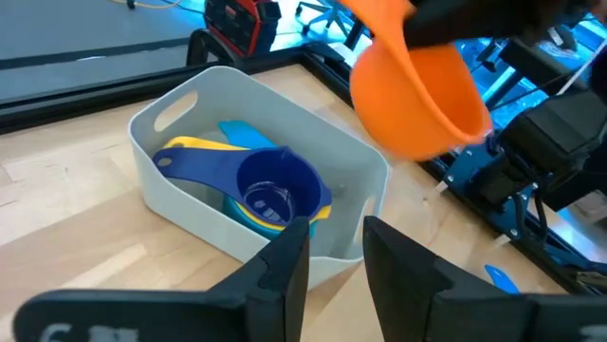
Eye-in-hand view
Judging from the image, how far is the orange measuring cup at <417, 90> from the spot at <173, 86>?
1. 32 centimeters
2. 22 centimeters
1
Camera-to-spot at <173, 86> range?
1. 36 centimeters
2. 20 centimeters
1
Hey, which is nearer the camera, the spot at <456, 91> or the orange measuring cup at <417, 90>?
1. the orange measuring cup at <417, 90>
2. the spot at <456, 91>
1
